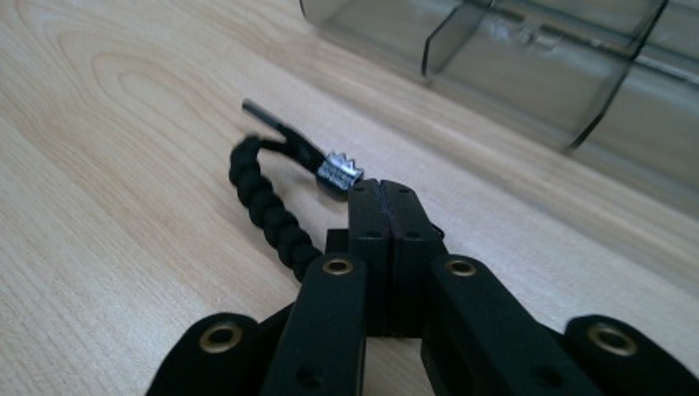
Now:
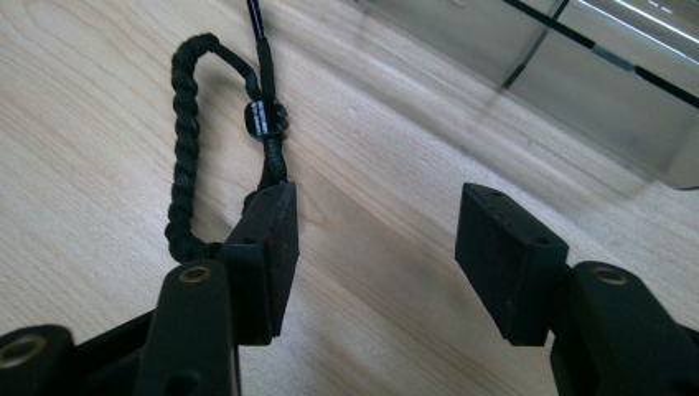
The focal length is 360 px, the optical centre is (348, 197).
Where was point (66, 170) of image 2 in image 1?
[119, 214]
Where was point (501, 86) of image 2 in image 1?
[569, 147]
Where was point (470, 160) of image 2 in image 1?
[545, 216]
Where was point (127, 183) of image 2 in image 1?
[180, 229]
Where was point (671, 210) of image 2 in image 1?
out of view
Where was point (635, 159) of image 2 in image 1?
out of view
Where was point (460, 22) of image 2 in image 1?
[517, 97]
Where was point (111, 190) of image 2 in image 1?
[161, 235]
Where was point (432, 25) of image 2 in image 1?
[491, 99]
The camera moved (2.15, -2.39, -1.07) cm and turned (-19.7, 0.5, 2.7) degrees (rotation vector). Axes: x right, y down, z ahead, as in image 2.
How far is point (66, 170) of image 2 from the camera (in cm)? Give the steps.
In image 1: (119, 214)
Lens distortion: small
With the camera's turn undone = (119, 214) rotated by (19.7, -0.5, -2.7) degrees = (104, 98)
Disparity in y = 98 - 170 = -72 px
Pixels from centre = 98 - 197 = -99 px
Depth = (focal length * move down - pixels from centre * move ahead) / disparity = (360 * (-2.39) - (-99) * (-1.07)) / (-72) = (-860.4 - 105.93) / (-72) = -966.33 / (-72) = 13.4 cm
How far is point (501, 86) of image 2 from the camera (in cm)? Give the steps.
In image 1: (569, 147)
Lens distortion: small
With the camera's turn undone = (569, 147) rotated by (19.7, -0.5, -2.7) degrees = (585, -3)
Disparity in y = -3 - 86 = -89 px
Pixels from centre = -3 - 197 = -200 px
Depth = (focal length * move down - pixels from centre * move ahead) / disparity = (360 * (-2.39) - (-200) * (-1.07)) / (-89) = (-860.4 - 214) / (-89) = -1074.4 / (-89) = 12.1 cm
